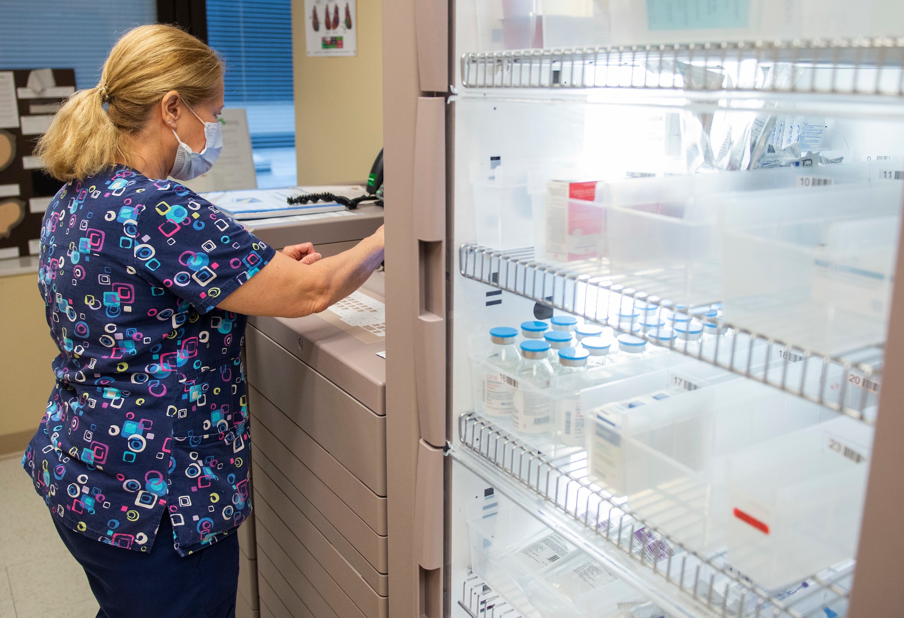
distance from camera to the iv bottle with blue cap at (570, 399): 1189 mm
the wire shelf rack at (722, 348) distance from the white face mask at (200, 159): 776 mm
relative depth the white face mask at (200, 159) wrt the wire shelf rack at (722, 348): 450 mm
camera-nearest of the spot at pixel (576, 26) and the spot at pixel (285, 280): The spot at pixel (576, 26)
the spot at pixel (86, 280) distance from lens: 1314 mm
lens-to-spot at pixel (707, 226) distance: 1037 mm
